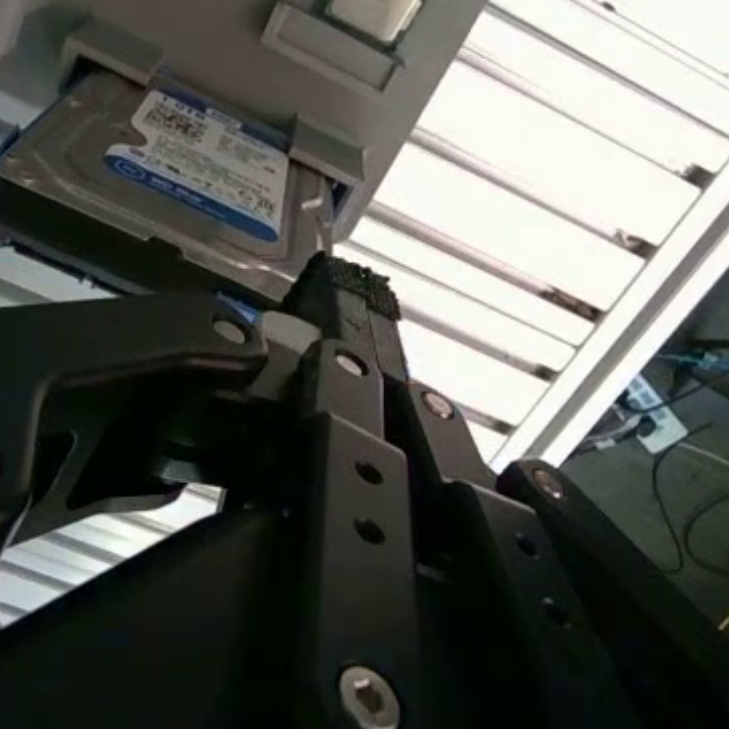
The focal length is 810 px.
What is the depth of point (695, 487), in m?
1.497
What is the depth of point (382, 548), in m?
0.082
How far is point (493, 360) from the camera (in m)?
0.418
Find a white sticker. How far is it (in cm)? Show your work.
Position in the image: (200, 158)
Endpoints: (133, 125), (284, 194)
Size in pixels = √((284 − 133)² + (194 − 125)²) = 166 px
True size ≈ 5.7 cm
Depth = focal length × true size / size in pixels = 810 × 5.7 / 166 = 27.8 cm
